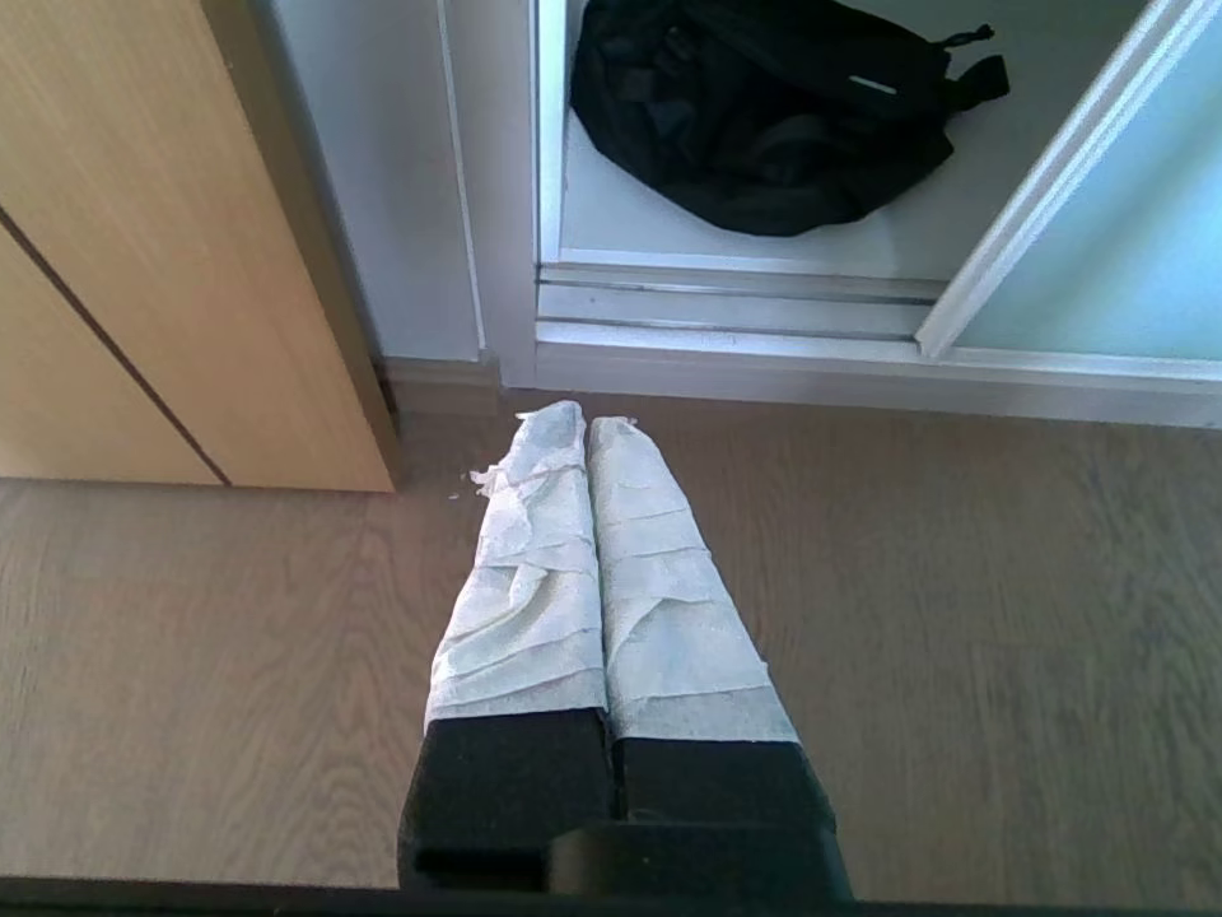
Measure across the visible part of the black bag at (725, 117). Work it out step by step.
Real size ~ 35.4 cm
Opposite edges: (579, 117), (948, 117)
Size in the image = 948 - 579 = 369 px
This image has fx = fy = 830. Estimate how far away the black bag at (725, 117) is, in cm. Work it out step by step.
Depth = focal length * real size / size in the image = 830 * 35.4 / 369 = 79.6 cm
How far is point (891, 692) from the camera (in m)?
0.693
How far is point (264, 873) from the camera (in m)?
0.645
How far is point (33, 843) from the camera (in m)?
0.666
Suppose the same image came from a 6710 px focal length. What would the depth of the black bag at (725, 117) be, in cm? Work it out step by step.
Depth = focal length * real size / size in the image = 6710 * 35.4 / 369 = 643.7 cm
